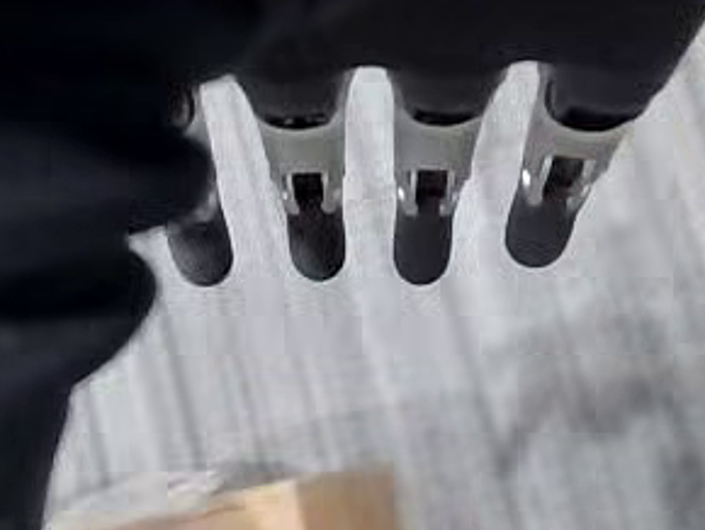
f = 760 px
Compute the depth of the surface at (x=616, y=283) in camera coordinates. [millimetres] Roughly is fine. 638 mm
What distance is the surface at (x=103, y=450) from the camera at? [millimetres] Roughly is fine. 776 mm
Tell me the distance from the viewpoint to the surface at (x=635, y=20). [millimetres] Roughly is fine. 92 mm
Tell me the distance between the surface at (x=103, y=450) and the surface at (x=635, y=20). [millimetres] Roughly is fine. 776 mm
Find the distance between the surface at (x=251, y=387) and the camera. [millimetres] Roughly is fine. 742 mm
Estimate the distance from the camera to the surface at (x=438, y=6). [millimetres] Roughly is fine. 90 mm
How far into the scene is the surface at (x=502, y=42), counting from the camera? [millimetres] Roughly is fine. 98 mm
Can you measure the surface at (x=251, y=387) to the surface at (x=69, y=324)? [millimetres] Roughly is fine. 692 mm
